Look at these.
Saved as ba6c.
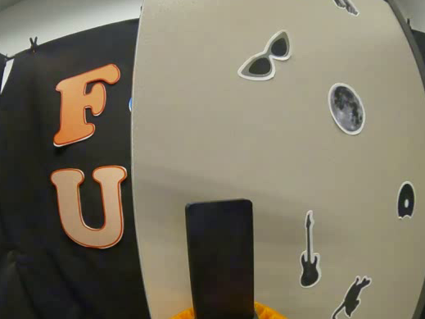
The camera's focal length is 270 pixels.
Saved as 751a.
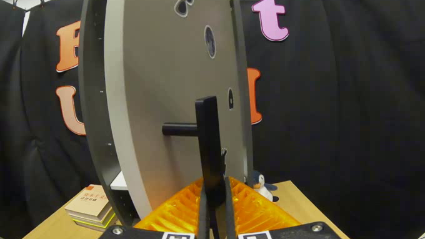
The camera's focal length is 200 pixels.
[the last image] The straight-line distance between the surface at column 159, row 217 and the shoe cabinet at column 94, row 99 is 43.8 cm.
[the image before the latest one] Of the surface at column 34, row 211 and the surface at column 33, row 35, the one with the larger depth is the surface at column 33, row 35.
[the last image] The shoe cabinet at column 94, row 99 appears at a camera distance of 43.1 cm.
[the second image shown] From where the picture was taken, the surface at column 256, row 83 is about 93.2 cm away.
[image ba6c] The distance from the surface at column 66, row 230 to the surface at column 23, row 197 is 23.7 cm.
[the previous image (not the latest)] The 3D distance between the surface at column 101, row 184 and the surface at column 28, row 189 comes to 33.4 cm.
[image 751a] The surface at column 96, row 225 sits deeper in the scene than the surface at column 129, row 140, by 42.4 cm.
